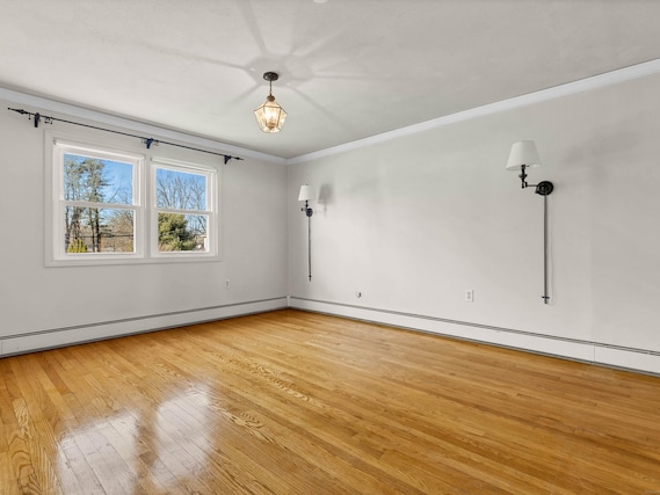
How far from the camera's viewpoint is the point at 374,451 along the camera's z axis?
1.85 metres

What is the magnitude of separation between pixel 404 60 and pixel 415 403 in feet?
8.94

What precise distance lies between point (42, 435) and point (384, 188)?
14.0 ft

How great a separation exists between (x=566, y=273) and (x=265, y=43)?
11.3ft

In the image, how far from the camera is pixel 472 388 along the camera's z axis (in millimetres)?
2724

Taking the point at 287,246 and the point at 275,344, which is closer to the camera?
the point at 275,344

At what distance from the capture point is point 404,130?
4610 mm

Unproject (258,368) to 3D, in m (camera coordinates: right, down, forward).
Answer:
(-0.67, 1.11, 3.10)

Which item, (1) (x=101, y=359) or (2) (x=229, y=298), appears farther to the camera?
(2) (x=229, y=298)

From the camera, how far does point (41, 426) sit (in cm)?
202

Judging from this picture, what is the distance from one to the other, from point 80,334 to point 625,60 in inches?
236

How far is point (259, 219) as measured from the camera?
5.71 m

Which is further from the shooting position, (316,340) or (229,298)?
(229,298)

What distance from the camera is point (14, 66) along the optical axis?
2.84 meters

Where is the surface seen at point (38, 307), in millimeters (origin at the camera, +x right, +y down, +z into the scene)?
(-3096, 640, 3483)

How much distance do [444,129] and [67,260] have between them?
184 inches

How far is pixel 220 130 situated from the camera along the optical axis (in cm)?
455

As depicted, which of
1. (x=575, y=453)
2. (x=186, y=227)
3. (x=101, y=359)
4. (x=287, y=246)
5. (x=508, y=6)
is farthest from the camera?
(x=287, y=246)

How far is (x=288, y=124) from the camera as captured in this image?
4330 mm

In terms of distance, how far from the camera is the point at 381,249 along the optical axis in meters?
4.88

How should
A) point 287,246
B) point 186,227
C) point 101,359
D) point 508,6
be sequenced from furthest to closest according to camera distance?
point 287,246 > point 186,227 > point 101,359 > point 508,6

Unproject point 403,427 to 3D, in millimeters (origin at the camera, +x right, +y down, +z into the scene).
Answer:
(442, 1100, 2114)

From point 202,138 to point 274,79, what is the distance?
7.42 ft
